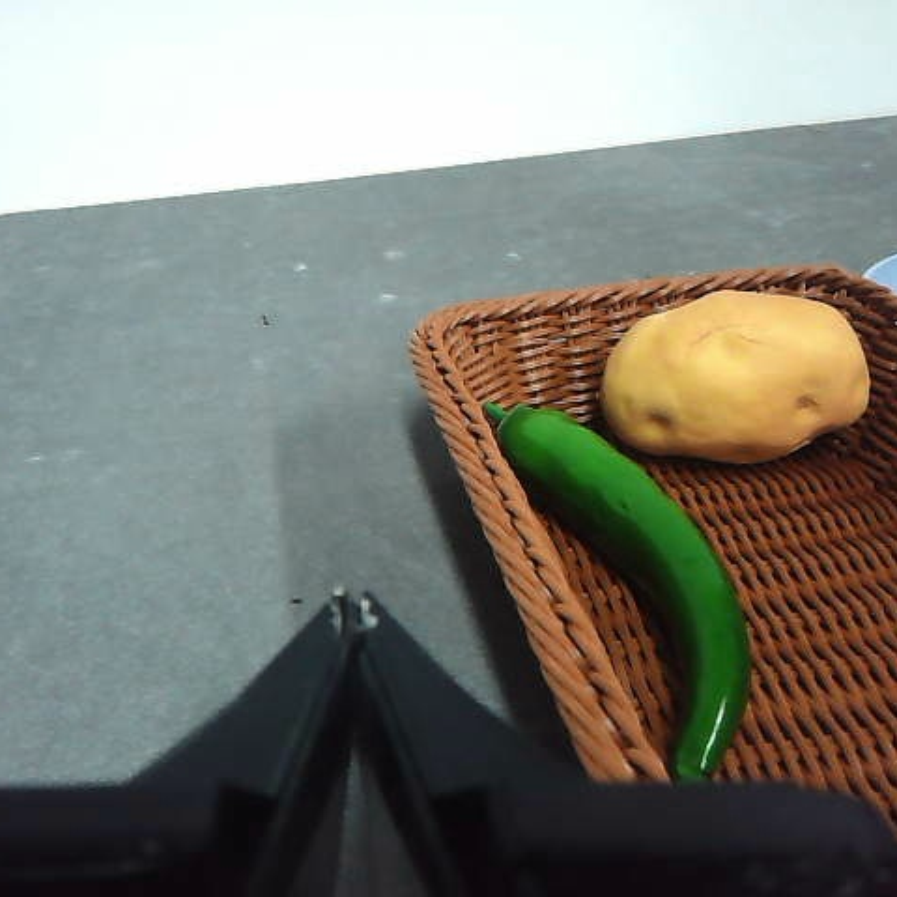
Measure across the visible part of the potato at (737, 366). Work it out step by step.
Physical size ≈ 6.3 cm
Opposite edges: (729, 459), (744, 292)
Size in the image = √((744 − 729)² + (459 − 292)²) = 168 px
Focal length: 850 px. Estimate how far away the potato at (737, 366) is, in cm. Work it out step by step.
Depth = focal length × physical size ÷ size in the image = 850 × 6.3 ÷ 168 = 31.9 cm
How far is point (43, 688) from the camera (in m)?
0.281
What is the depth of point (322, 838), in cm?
9.9
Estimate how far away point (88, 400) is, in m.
0.444
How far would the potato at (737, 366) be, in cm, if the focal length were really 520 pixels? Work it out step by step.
Depth = focal length × physical size ÷ size in the image = 520 × 6.3 ÷ 168 = 19.5 cm
